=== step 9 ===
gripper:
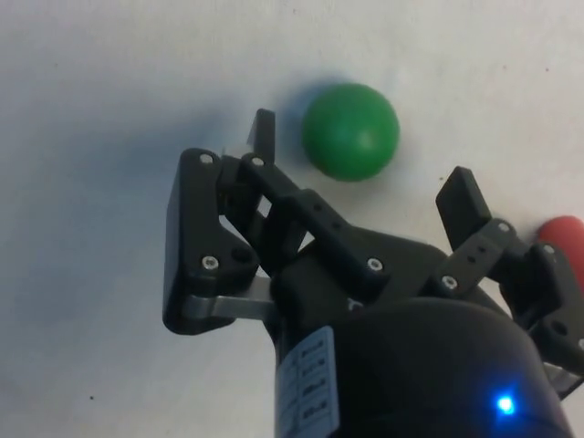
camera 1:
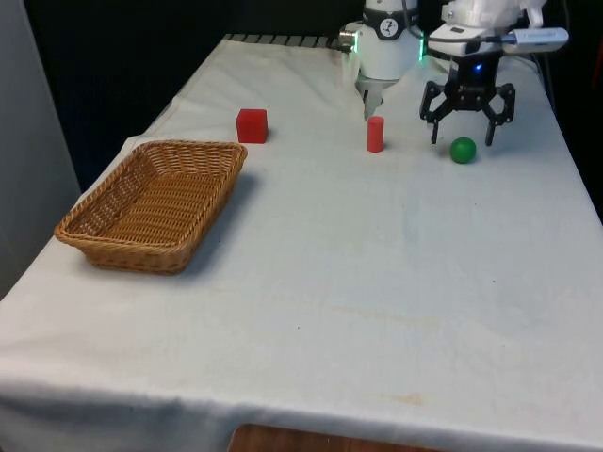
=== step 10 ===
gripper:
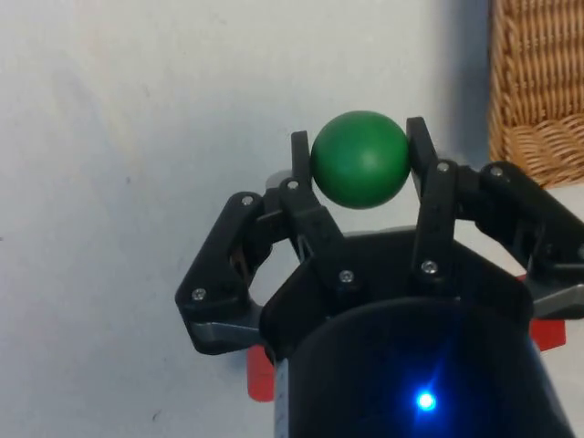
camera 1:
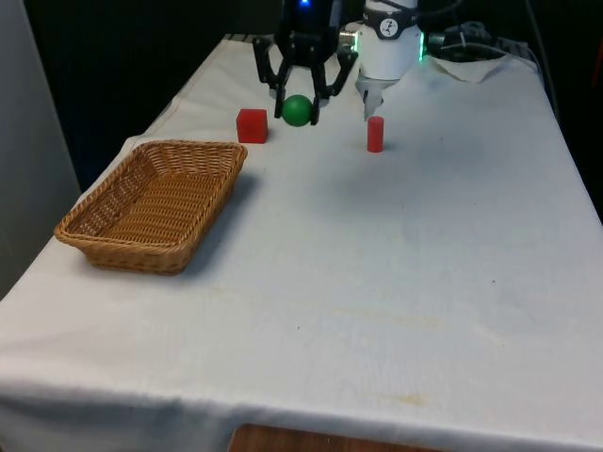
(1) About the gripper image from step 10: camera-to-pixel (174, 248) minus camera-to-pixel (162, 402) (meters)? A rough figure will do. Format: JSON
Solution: {"result_m": -0.08}
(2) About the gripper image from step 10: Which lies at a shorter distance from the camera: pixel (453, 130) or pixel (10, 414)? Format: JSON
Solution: {"result": "pixel (453, 130)"}
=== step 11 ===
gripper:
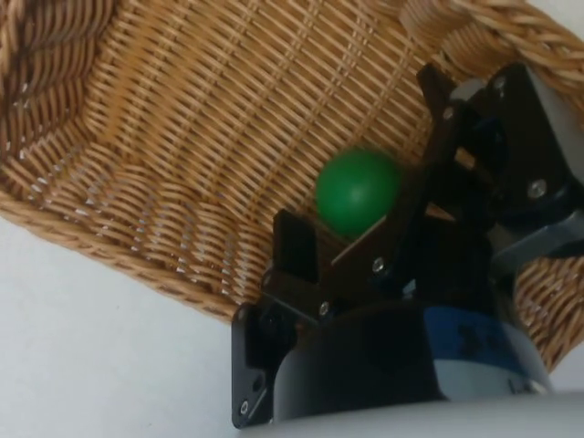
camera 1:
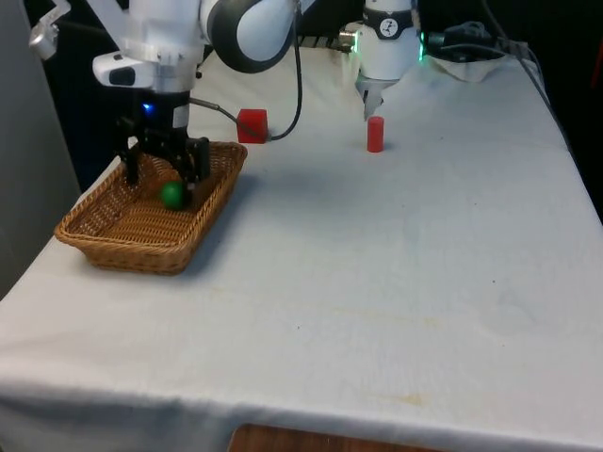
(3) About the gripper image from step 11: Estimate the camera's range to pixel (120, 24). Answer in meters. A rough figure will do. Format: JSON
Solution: {"result_m": 0.26}
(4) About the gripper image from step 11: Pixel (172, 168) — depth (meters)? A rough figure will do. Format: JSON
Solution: {"result_m": 0.29}
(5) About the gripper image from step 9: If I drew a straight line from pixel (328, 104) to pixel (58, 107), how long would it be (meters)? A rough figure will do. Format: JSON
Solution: {"result_m": 0.13}
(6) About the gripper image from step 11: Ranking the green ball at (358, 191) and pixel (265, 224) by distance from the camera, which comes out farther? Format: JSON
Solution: {"result": "pixel (265, 224)"}
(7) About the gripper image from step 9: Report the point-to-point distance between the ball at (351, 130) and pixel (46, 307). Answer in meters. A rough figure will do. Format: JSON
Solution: {"result_m": 0.23}
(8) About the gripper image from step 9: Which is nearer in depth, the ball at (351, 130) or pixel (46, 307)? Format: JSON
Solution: {"result": "ball at (351, 130)"}
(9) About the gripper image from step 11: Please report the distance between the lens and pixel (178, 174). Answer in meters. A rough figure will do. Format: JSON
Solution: {"result_m": 0.30}
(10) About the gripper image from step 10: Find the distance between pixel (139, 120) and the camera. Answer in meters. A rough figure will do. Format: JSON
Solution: {"result_m": 0.41}
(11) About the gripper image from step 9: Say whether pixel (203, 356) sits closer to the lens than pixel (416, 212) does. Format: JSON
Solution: {"result": false}
